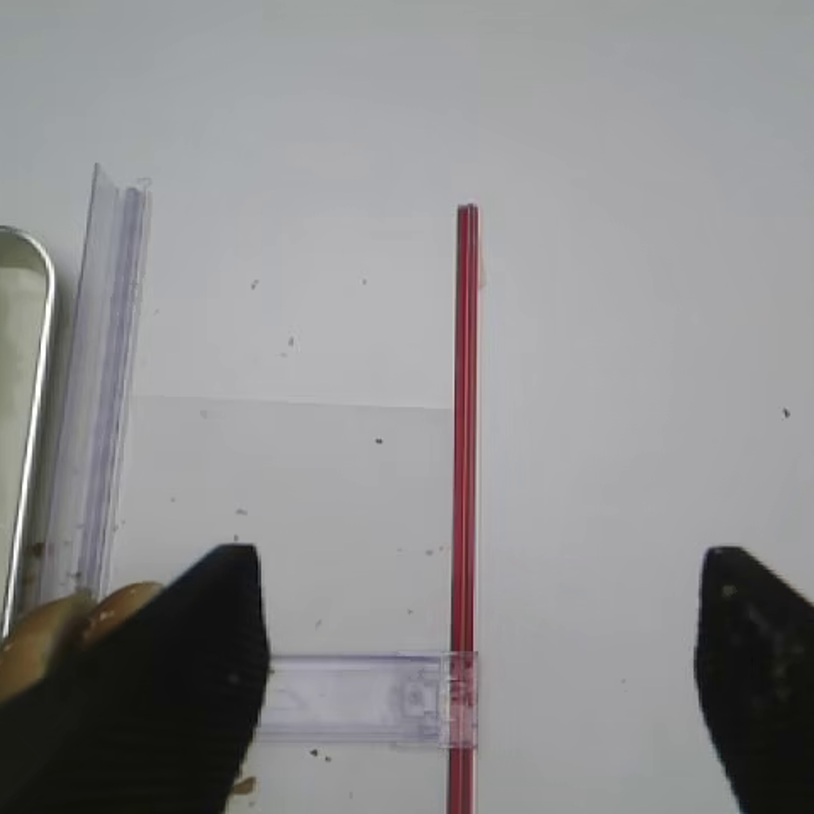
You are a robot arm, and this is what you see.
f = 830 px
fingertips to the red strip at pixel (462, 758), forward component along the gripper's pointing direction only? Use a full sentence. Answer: To be level with the red strip at pixel (462, 758), the gripper must still advance 17.0 centimeters.
